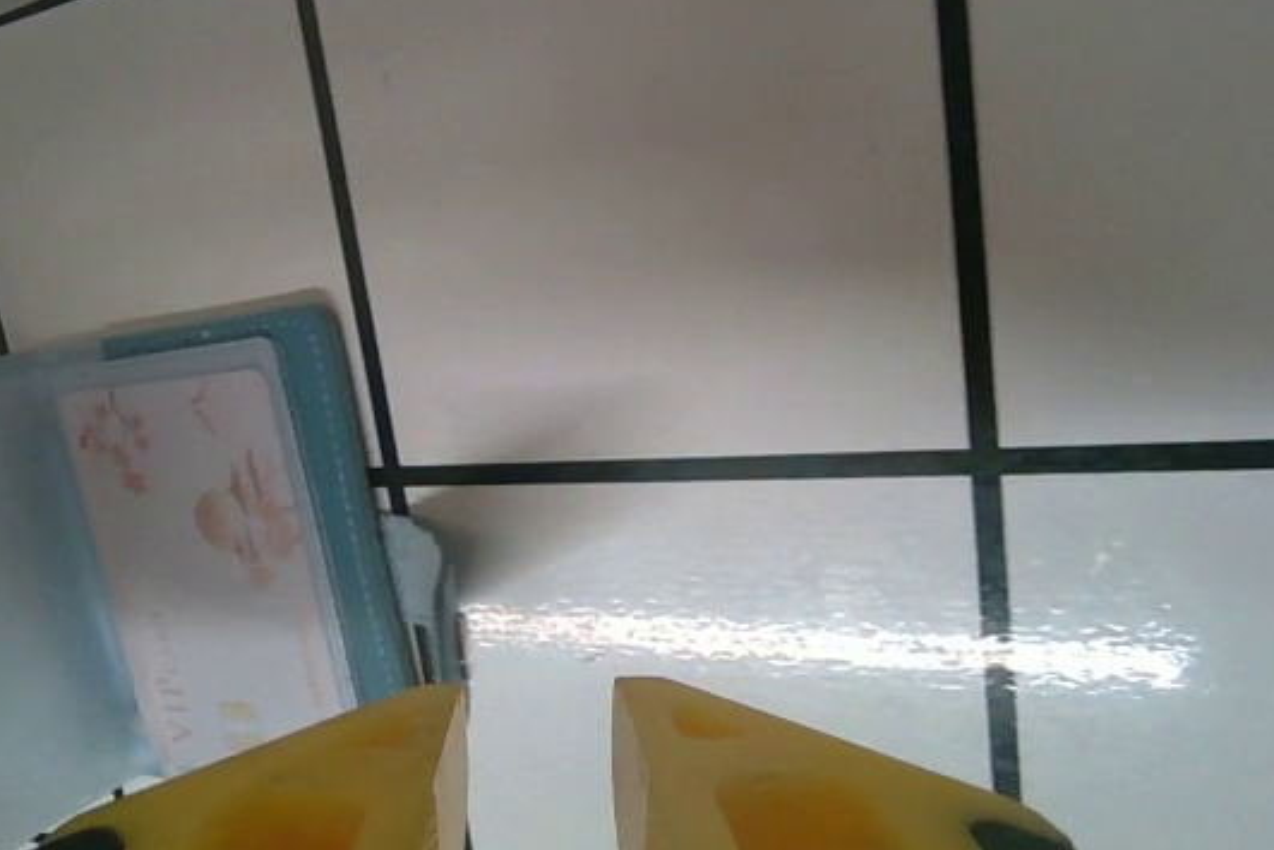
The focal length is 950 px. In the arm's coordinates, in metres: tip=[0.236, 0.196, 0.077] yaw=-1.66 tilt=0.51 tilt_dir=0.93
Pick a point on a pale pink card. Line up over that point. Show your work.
Pale pink card: pixel (195, 515)
Going straight down, the gripper lands at: (714, 516)
Gap right in the image ≈ -0.107 m
Gap up in the image ≈ -0.013 m
Image right, in the arm's axes = (cos(yaw), sin(yaw)) = (cos(-1.66), sin(-1.66)) = (-0.089, -0.996)
Image up, in the arm's axes = (-sin(yaw), cos(yaw)) = (0.996, -0.089)
Move = gap right × image right + gap up × image up = -0.107 × (-0.089, -0.996) + (-0.013) × (0.996, -0.089) = (-0.003, 0.108) m
Target = tip + move = (0.236, 0.196) + (-0.003, 0.108) = (0.233, 0.304) m
Length of the move = √((-0.003)² + 0.108²) = 0.108 m
Lined up already (within 0.02 m)? 0.108 ≥ 0.02, so no
